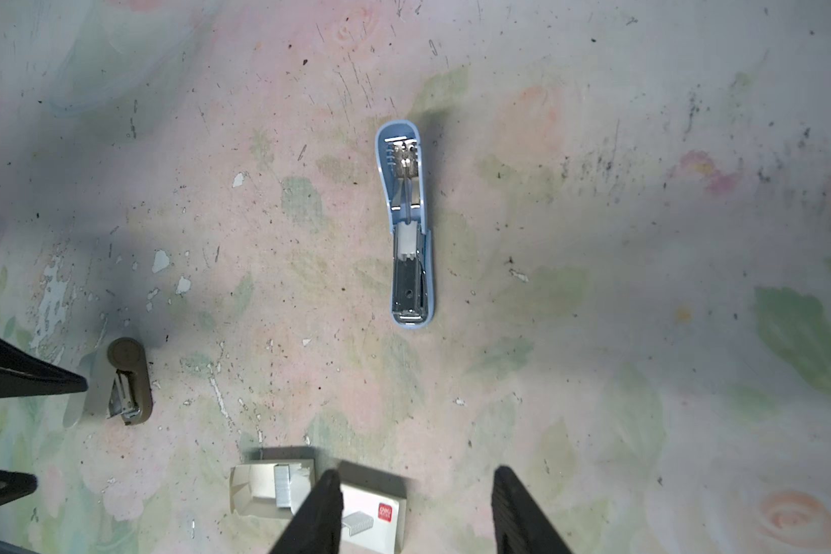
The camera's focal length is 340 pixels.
The along-axis distance from the fingertips to the pale blue plastic stapler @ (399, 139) works out to 0.151m.
Taken left-right from the claw, the pale blue plastic stapler is located 0.004m left.
In the end effector frame, the vertical misalignment between the approach axis and the pale blue plastic stapler is 0.072m up.
